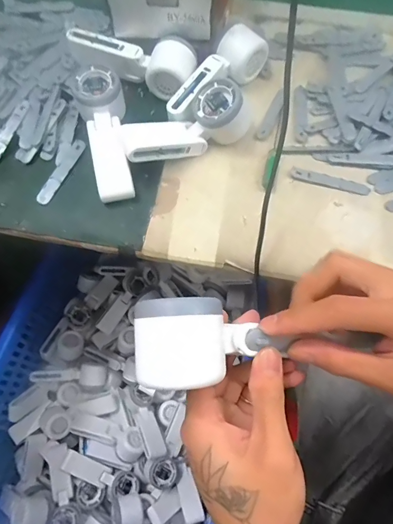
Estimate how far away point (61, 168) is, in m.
0.43
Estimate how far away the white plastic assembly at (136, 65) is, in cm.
47.0
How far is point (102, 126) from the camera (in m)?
0.41
